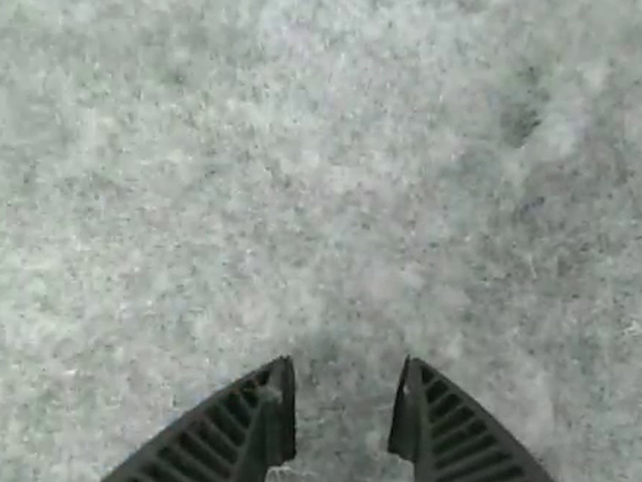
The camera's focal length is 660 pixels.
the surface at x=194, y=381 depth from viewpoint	13.1 centimetres
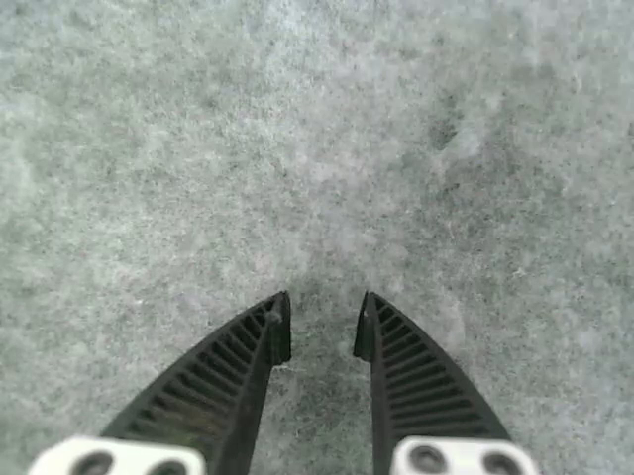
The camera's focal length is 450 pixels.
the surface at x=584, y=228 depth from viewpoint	15.0 centimetres
